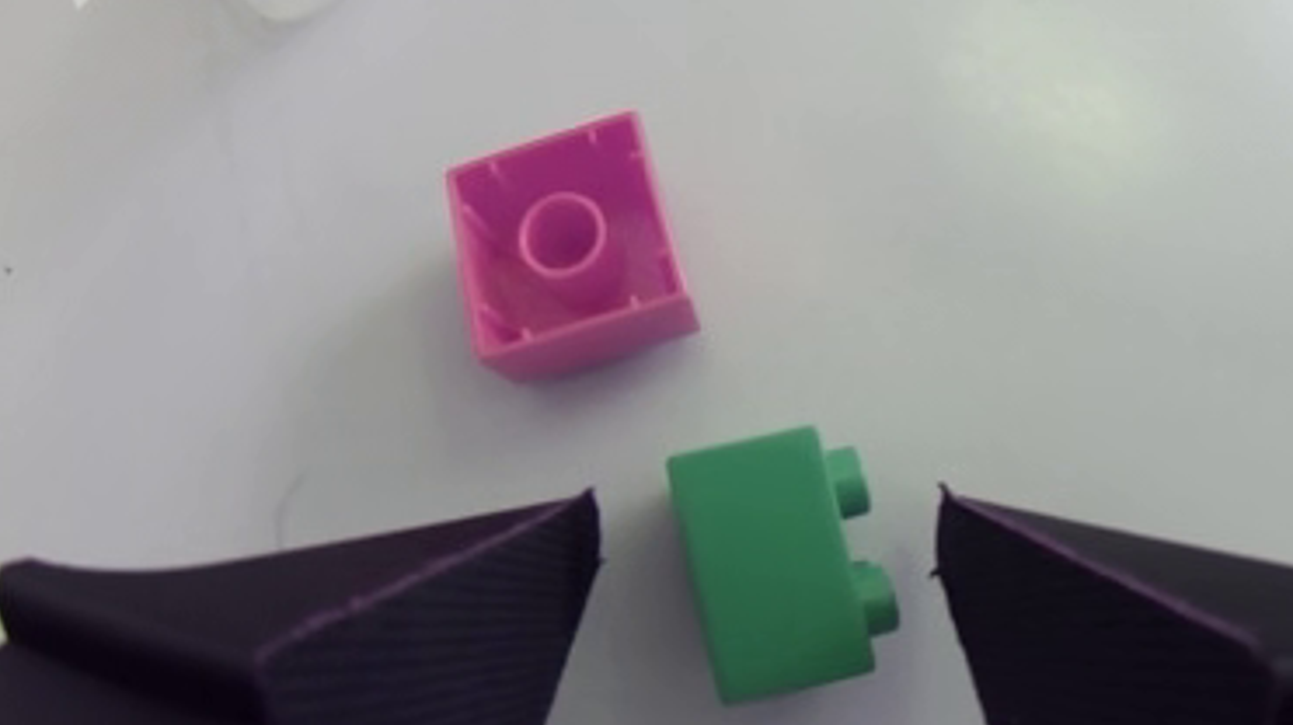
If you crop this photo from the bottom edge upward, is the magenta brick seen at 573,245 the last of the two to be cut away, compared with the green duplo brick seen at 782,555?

Yes

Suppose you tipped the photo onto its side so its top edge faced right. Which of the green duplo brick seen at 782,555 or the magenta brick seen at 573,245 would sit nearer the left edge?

The green duplo brick

